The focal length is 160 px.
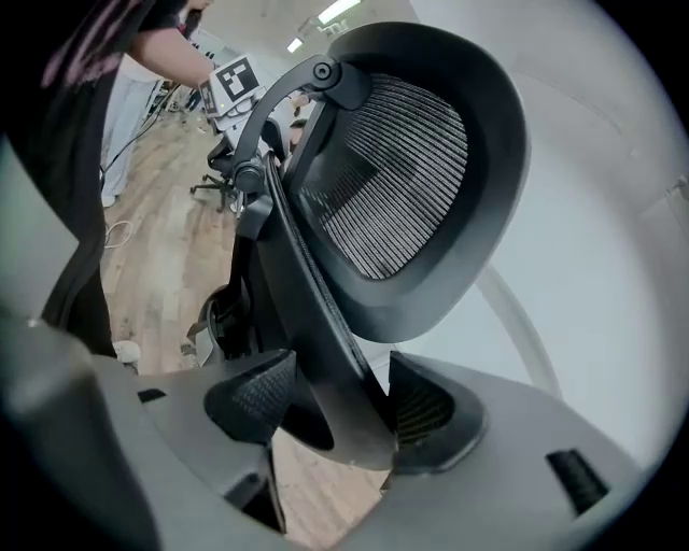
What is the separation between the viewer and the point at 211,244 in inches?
45.03

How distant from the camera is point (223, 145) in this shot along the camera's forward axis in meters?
1.064

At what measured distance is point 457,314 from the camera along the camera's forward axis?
114.8 centimetres

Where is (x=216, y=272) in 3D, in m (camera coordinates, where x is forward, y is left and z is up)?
(1.062, 0.987, 0.000)

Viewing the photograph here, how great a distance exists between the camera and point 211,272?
1.027 meters

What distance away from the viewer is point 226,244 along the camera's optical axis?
1.267m

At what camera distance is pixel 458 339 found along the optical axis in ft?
3.632

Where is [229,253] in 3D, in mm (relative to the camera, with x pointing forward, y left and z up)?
(1251, 1014, 170)

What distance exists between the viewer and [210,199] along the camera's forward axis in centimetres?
137.3

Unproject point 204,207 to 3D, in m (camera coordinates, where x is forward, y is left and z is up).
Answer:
(1.263, 1.418, 0.660)

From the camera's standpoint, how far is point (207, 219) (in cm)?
123.1

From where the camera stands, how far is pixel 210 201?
1362 millimetres

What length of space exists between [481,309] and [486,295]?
0.116 meters

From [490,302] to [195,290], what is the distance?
216.3 centimetres
